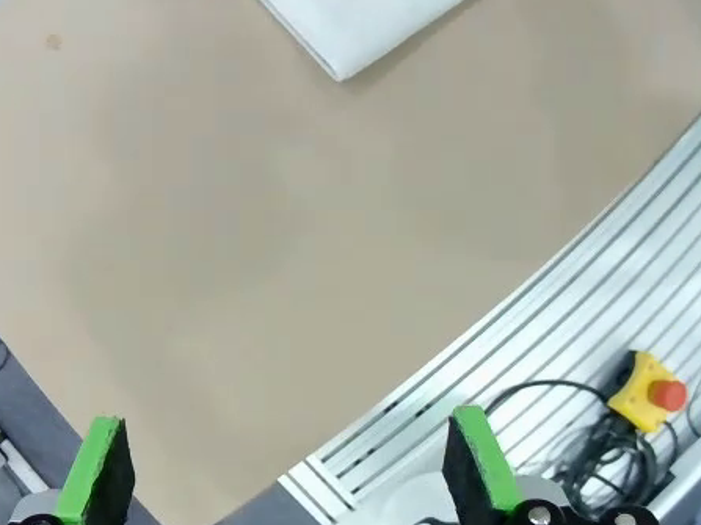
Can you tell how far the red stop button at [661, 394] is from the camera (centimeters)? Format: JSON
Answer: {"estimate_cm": 59.8}
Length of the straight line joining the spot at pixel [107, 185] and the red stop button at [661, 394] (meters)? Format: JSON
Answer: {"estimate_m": 0.656}
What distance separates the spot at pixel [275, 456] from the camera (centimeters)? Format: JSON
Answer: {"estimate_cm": 54.3}
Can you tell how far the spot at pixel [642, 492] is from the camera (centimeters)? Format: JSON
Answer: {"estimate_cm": 67.3}
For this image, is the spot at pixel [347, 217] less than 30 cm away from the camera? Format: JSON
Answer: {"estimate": false}
